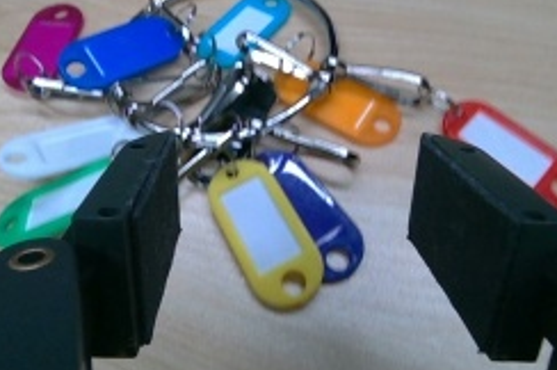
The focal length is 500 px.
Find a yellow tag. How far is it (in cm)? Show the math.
Location: (256, 218)
Opposite edges: (232, 165), (301, 304)
Apparent size = √((301 - 232)² + (304 - 165)²) = 155 px
Actual size ≈ 4.7 cm
Distance from the camera = focal length · actual size / apparent size = 500 · 4.7 / 155 = 15.2 cm
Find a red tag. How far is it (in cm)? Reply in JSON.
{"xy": [478, 124], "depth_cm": 16.8}
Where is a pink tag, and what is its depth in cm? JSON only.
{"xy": [51, 33], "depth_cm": 19.4}
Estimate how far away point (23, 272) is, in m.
0.06
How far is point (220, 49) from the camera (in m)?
0.19
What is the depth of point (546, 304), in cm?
7.1
